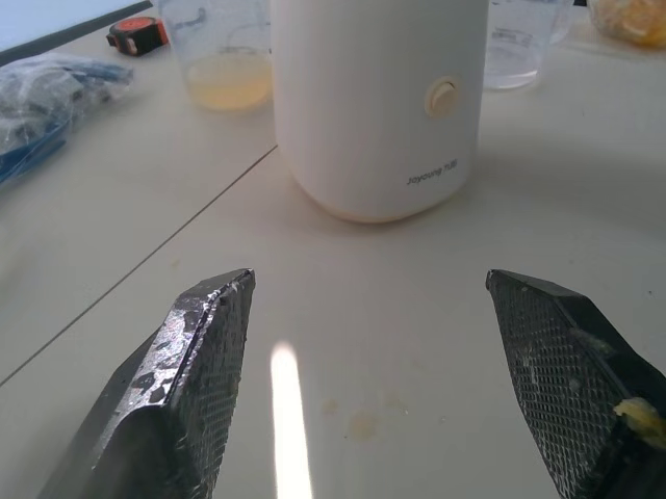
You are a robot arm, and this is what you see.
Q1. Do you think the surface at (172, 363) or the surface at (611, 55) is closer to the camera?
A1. surface at (172, 363)

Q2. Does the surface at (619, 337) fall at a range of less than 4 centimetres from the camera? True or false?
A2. False

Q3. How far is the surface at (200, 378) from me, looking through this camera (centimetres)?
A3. 6.6

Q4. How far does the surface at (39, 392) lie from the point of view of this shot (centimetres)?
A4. 20.9

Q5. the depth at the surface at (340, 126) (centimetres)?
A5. 22.4

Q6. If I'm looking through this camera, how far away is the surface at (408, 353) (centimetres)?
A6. 20.8

